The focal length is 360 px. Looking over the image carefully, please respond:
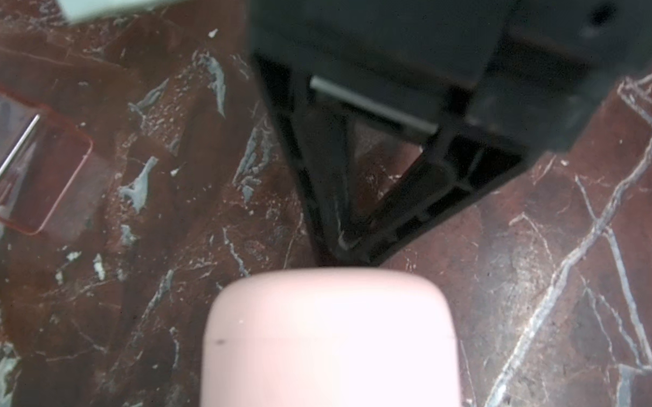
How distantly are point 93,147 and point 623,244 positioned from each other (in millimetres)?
244

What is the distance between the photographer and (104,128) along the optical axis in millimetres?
185

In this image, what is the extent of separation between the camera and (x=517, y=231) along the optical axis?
6.07 inches

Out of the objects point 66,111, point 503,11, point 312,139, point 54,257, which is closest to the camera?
point 503,11

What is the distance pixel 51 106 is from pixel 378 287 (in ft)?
0.656

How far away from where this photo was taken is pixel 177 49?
19.9 centimetres

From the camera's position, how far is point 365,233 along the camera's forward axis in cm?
11.7

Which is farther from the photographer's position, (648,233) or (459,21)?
(648,233)

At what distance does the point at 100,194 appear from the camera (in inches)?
6.79

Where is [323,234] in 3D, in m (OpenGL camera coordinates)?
(-0.001, -0.010, -0.120)

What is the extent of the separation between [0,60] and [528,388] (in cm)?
29.5

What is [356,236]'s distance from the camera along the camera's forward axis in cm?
12.1

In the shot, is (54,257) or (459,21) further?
(54,257)

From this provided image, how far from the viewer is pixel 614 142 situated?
0.545 ft

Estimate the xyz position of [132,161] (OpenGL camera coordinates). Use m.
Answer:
(-0.092, 0.018, -0.178)

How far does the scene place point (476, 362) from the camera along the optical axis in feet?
0.449

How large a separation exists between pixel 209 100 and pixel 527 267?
164mm

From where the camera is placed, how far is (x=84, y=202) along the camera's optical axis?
0.172 m

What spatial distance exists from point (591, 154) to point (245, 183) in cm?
15.8

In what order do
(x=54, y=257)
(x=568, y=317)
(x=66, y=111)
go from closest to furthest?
1. (x=568, y=317)
2. (x=54, y=257)
3. (x=66, y=111)

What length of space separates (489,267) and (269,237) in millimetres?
95

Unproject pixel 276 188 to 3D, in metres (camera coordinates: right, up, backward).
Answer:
(-0.022, 0.005, -0.168)

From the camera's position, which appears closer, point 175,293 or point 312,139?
point 312,139
